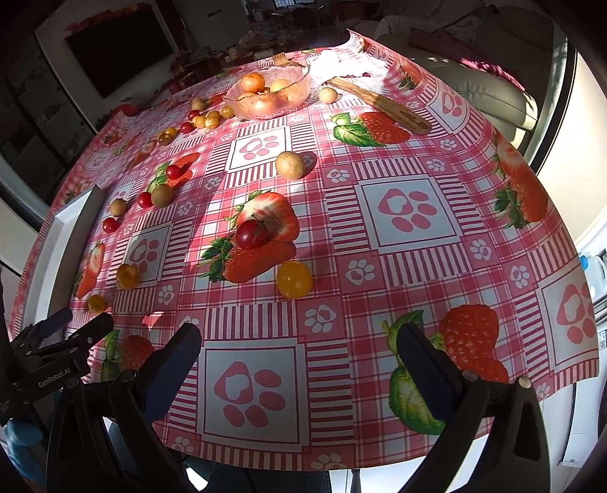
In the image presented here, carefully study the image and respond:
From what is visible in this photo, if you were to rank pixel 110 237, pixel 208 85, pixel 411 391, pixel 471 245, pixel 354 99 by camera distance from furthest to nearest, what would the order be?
pixel 208 85
pixel 354 99
pixel 110 237
pixel 471 245
pixel 411 391

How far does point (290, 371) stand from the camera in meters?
0.13

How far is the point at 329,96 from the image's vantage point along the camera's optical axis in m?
0.25

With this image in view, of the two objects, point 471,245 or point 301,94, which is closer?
point 471,245

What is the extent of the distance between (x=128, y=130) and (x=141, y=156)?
14.06 inches

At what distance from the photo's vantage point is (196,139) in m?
0.30

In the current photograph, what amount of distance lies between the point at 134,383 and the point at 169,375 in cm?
1.7

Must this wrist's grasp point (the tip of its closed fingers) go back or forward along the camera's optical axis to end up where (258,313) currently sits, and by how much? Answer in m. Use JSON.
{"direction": "forward", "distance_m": 0.023}

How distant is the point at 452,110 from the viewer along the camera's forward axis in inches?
7.16

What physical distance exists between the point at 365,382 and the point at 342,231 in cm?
10.6

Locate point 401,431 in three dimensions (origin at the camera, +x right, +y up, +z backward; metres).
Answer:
(0.059, -0.097, -0.095)

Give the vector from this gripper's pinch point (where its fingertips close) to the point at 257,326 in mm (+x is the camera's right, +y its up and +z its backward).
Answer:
(-28, -8, -19)

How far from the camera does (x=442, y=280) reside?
134 mm

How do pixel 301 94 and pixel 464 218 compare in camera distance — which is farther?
pixel 301 94

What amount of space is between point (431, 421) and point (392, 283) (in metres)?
0.09

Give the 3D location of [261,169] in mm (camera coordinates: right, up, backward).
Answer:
(-36, 91, -223)

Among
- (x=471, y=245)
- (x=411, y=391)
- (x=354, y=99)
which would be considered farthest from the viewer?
(x=354, y=99)

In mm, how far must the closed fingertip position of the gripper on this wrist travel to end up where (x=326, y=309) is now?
23

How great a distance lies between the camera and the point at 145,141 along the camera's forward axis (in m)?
0.37

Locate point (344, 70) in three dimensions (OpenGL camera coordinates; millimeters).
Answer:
(79, 317, -292)

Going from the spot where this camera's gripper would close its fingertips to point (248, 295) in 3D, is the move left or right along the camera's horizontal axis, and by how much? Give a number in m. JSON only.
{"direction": "left", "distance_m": 0.036}

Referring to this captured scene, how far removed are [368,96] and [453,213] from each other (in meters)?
0.21

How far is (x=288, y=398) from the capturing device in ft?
0.40

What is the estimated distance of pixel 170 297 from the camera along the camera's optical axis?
17.4 centimetres

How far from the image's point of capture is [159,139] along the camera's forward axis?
1.023 ft

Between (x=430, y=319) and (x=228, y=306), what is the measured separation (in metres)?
0.14

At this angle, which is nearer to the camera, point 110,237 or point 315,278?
point 315,278
